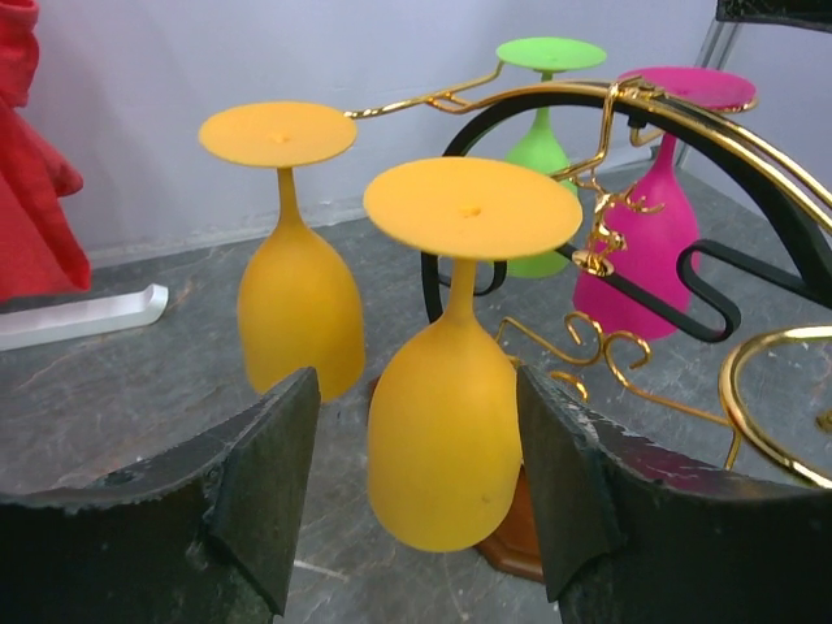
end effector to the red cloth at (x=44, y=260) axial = 20.1cm
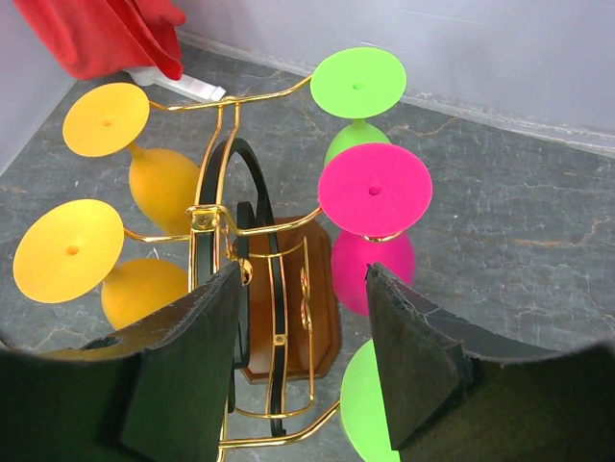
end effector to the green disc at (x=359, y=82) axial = 19.8cm
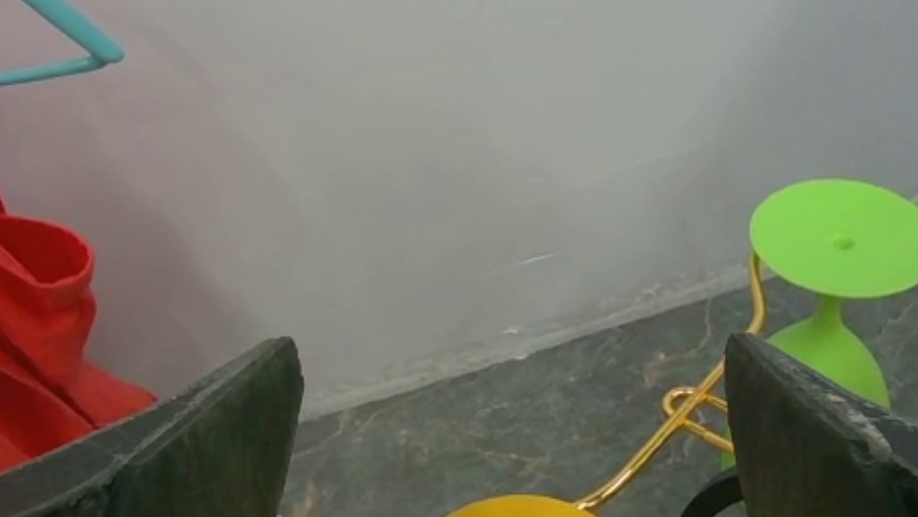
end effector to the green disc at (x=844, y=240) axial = 13.3cm
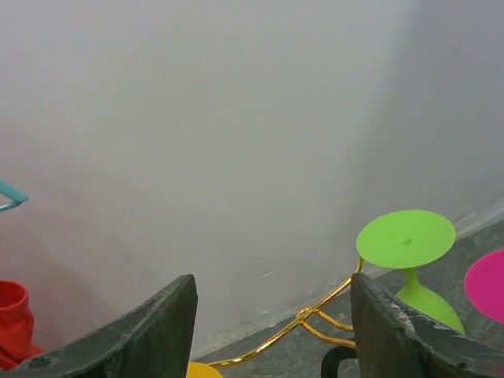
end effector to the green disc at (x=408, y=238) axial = 11.5cm
